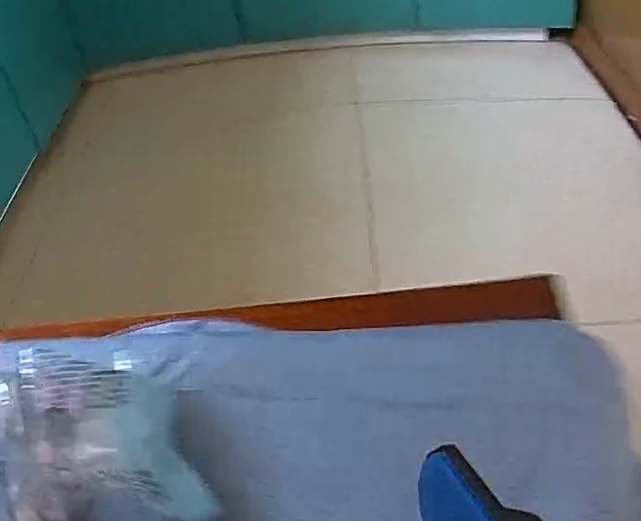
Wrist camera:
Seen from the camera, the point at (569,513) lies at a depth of eighteen centimetres.
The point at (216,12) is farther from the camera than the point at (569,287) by forty-four centimetres.
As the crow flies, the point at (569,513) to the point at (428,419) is seven centimetres.
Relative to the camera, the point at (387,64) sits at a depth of one hundred twenty-eight centimetres.
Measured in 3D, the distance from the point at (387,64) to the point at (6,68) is eighty-three centimetres.
